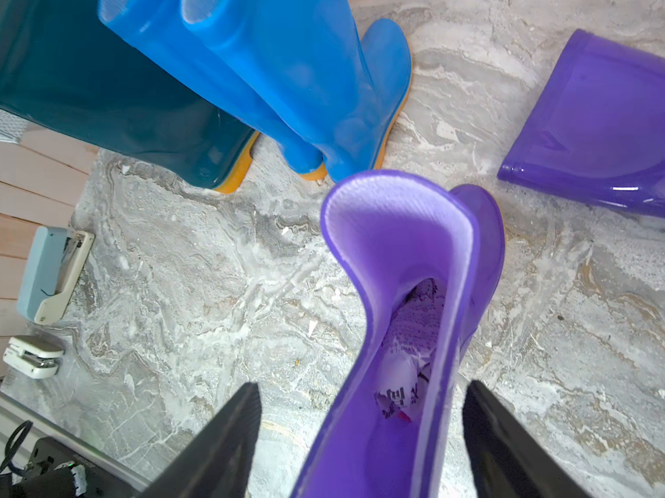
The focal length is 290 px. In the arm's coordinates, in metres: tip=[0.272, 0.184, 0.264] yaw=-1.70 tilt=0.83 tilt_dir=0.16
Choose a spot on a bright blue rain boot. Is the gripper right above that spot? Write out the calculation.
Bright blue rain boot: at (274, 22)
Where the gripper would land: (435, 357)
Error right in the image ≈ -0.059 m
Error up in the image ≈ 0.185 m
Image right, in the arm's axes = (cos(yaw), sin(yaw)) = (cos(-1.70), sin(-1.70)) = (-0.129, -0.992)
Image up, in the arm's axes = (-sin(yaw), cos(yaw)) = (0.992, -0.129)
Move = error right * image right + error up * image up = -0.059 * (-0.129, -0.992) + 0.185 * (0.992, -0.129) = (0.191, 0.035) m
Goal = tip + move = (0.272, 0.184) + (0.191, 0.035) = (0.463, 0.219) m
Distance to move = sqrt(0.191^2 + 0.035^2) = 0.194 m
Lined up (within 0.02 m)? 0.194 >= 0.02, so no
